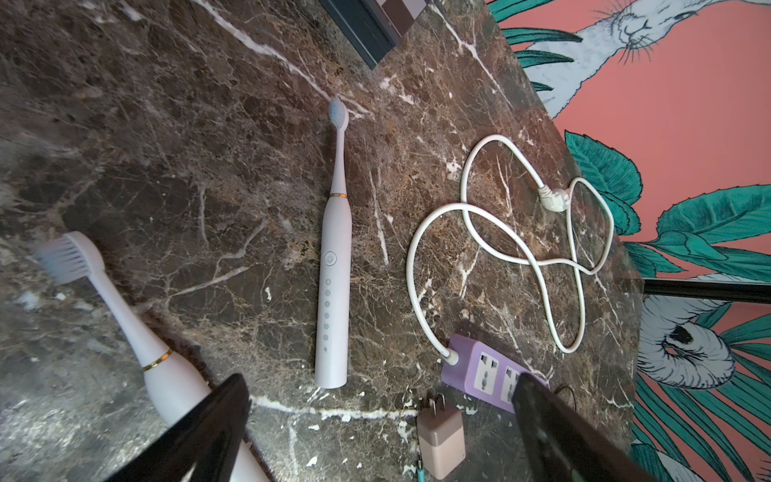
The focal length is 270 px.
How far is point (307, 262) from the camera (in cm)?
21.6
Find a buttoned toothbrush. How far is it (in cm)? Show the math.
Position in the image: (333, 292)
Opposite edges: (321, 243), (351, 245)
Size in pixels = √((351 − 321)² + (245 − 243)²) = 30 px
True size ≈ 2.3 cm
Distance = focal length × true size ÷ size in pixels = 270 × 2.3 ÷ 30 = 20.7 cm
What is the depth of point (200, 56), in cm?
18.4
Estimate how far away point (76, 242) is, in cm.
13.3
